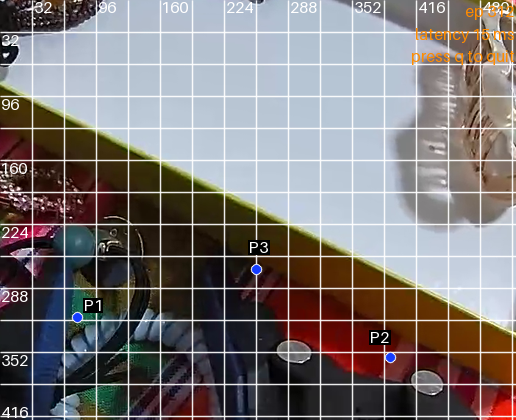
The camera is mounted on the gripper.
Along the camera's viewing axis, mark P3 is 13.2 cm out.
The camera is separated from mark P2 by 12.5 cm.
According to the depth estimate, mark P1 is 12.1 cm from the camera.
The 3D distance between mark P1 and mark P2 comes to 9.2 cm.
